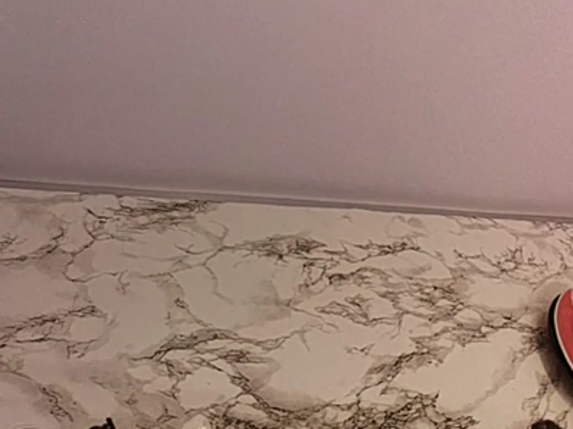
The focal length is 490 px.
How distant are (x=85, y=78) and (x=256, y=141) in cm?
21.4

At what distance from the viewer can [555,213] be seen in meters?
0.827

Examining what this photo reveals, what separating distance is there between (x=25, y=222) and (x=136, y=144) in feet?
0.508

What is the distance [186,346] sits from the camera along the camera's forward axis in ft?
1.463

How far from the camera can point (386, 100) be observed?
567 millimetres

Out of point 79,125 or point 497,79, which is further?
point 497,79

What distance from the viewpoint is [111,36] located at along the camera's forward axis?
1.435 ft

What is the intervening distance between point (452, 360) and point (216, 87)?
406 millimetres

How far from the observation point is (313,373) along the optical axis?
18.25 inches

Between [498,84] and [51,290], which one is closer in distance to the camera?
[51,290]

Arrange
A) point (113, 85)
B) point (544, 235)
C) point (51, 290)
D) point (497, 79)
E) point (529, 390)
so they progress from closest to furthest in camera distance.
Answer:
1. point (51, 290)
2. point (113, 85)
3. point (529, 390)
4. point (497, 79)
5. point (544, 235)

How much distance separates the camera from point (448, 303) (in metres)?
0.585

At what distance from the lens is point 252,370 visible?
44.8 centimetres

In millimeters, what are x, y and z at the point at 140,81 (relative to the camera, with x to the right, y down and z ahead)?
(-154, -138, 483)

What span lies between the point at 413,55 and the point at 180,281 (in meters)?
0.361

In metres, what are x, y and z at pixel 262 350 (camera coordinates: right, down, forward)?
(-0.024, 0.134, 0.467)

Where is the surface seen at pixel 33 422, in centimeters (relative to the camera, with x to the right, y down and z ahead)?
(-21.3, 17.3, 34.6)

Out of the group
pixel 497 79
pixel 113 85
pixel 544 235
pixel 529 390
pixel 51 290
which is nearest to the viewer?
pixel 51 290

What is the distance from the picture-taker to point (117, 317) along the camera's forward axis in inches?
17.46

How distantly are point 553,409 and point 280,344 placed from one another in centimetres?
35.3

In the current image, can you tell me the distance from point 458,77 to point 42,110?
1.605 feet

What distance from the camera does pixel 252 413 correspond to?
0.415 metres

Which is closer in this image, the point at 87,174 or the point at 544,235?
the point at 87,174
